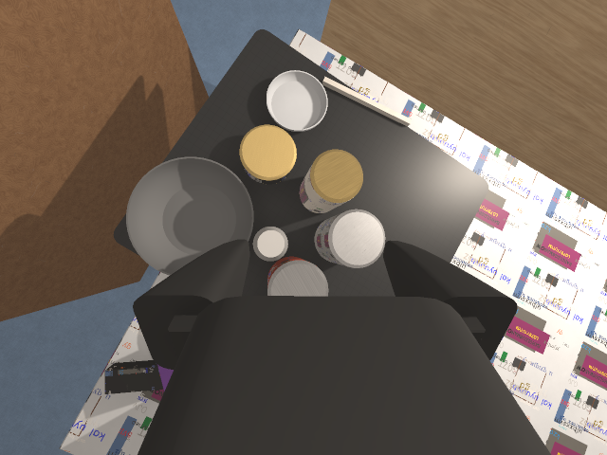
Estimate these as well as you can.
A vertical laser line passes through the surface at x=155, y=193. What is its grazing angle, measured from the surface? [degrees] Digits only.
40
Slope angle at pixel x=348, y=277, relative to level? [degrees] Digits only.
0
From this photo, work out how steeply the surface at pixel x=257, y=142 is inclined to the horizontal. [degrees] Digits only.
0
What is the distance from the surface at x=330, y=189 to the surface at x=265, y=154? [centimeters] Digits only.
14
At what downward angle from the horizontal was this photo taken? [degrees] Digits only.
82
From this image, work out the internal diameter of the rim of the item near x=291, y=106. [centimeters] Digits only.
9
